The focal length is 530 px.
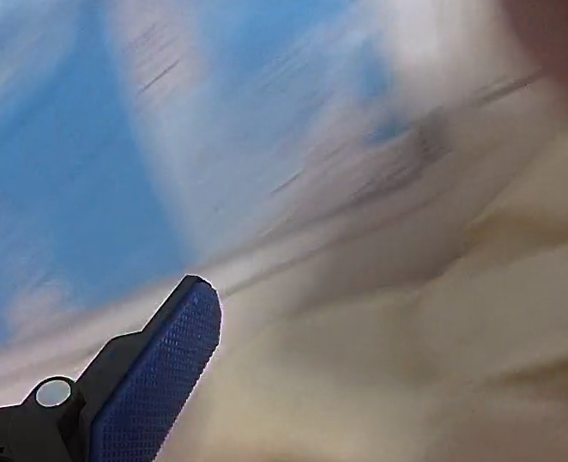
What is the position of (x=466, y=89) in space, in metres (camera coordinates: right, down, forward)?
(0.107, -0.084, 0.293)

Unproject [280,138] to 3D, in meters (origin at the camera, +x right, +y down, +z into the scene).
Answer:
(-0.002, -0.046, 0.268)

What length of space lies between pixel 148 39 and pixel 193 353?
172 mm

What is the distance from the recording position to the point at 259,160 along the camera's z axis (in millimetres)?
268

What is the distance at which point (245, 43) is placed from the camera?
9.67 inches

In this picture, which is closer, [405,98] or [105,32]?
[105,32]

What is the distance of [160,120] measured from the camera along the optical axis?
245mm

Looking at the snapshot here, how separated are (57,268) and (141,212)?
0.053m

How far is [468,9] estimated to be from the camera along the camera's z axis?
274 mm

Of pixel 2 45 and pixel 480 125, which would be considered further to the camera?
pixel 480 125

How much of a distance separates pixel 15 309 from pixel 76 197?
70 millimetres

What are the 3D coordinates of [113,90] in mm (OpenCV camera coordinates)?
(-82, -61, 234)

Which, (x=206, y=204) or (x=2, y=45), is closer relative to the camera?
(x=2, y=45)

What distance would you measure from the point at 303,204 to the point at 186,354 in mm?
185

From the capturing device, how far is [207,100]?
249mm

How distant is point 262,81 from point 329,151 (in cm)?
5.3

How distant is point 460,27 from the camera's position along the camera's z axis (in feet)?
0.909

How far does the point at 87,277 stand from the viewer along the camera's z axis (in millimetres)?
257

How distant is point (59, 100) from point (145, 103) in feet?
0.139

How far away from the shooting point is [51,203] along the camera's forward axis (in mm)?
241

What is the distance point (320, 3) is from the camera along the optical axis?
250 millimetres
